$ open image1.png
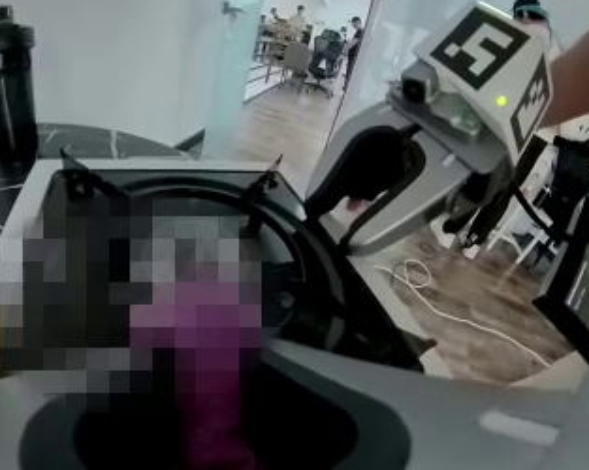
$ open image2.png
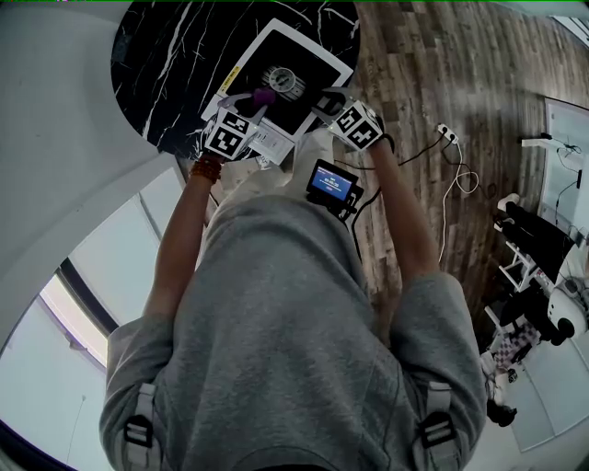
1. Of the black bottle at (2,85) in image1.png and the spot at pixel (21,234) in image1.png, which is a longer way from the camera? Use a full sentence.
Ranking the black bottle at (2,85) in image1.png and the spot at pixel (21,234) in image1.png by depth, the farther comes out as the black bottle at (2,85) in image1.png.
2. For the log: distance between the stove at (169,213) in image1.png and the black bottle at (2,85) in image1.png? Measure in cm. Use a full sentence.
Taking depth into account, the stove at (169,213) in image1.png and the black bottle at (2,85) in image1.png are 33.4 cm apart.
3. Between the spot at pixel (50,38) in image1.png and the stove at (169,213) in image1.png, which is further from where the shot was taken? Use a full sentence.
Looking at the stove at (169,213) in image1.png and the spot at pixel (50,38) in image1.png, the one further back is the spot at pixel (50,38) in image1.png.
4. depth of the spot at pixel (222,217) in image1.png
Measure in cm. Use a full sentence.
Measured from the camera, the spot at pixel (222,217) in image1.png is 19.5 cm away.
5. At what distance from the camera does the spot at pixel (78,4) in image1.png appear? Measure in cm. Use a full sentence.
From where the picture was taken, the spot at pixel (78,4) in image1.png is about 58.2 cm away.
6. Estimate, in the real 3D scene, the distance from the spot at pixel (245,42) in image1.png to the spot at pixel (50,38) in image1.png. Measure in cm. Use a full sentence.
Between the spot at pixel (245,42) in image1.png and the spot at pixel (50,38) in image1.png, the distance is 182.2 cm.
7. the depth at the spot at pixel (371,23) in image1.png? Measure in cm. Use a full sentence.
The camera is separated from the spot at pixel (371,23) in image1.png by 207.8 cm.
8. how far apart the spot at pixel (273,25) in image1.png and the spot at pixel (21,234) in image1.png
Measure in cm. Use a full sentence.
The straight-line distance between the spot at pixel (273,25) in image1.png and the spot at pixel (21,234) in image1.png is 445.8 cm.
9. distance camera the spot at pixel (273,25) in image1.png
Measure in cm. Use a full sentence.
The z-distance from the camera to the spot at pixel (273,25) in image1.png is 344.5 cm.
